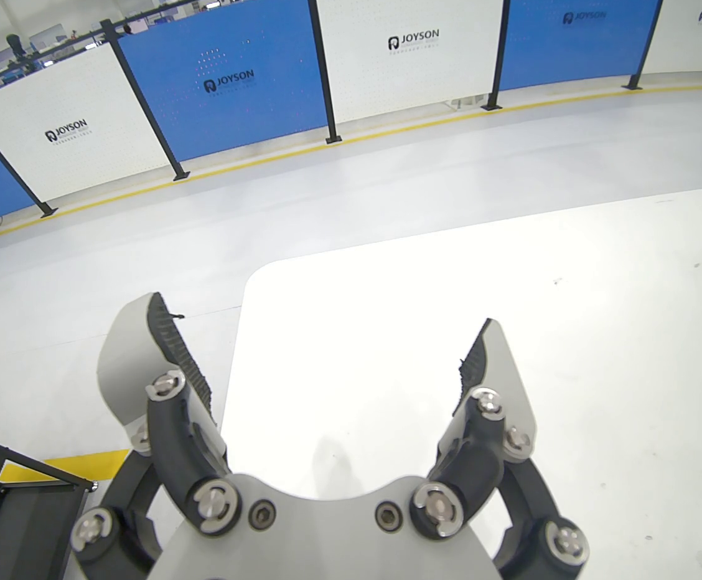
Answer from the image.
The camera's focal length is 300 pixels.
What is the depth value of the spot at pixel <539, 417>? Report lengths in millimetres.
around 255 mm

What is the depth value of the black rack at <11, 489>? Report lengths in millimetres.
around 762 mm

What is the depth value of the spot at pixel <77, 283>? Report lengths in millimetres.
around 1739 mm

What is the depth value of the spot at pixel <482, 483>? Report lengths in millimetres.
around 65 mm

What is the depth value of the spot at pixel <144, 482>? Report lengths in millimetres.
around 73 mm

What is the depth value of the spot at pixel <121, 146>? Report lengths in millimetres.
around 2537 mm

